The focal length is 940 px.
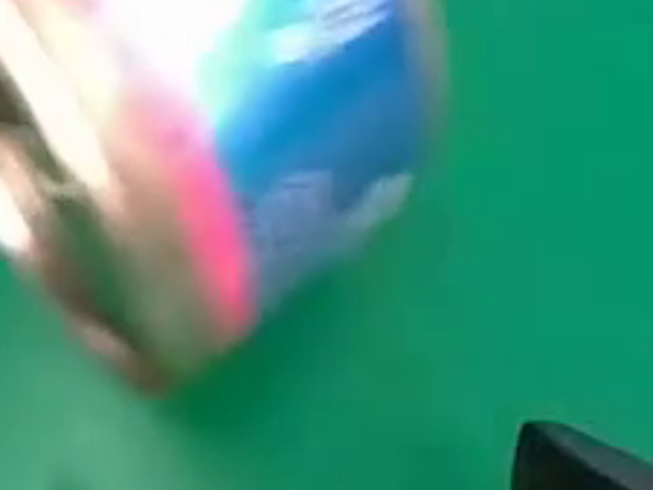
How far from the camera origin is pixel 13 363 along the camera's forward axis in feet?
0.488

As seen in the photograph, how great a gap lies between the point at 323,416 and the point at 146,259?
58 mm

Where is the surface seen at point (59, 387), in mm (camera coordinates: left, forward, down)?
(43, 148, 23)

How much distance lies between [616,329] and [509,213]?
2.5cm

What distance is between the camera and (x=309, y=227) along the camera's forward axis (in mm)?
114

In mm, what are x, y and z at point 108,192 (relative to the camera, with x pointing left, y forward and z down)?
(22, 95, -5)

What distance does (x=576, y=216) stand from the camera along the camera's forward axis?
165 millimetres

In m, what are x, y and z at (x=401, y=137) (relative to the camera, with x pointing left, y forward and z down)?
(-0.009, 0.120, -0.013)

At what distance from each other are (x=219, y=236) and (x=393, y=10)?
0.033 metres

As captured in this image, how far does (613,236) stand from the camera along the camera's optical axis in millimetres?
164

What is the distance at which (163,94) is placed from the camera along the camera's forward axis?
0.096 m

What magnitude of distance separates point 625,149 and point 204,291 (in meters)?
0.093

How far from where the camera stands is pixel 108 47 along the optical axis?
0.305 feet

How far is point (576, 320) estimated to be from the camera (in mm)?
158

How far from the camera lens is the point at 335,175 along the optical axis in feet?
0.370

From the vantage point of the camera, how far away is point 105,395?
148 millimetres
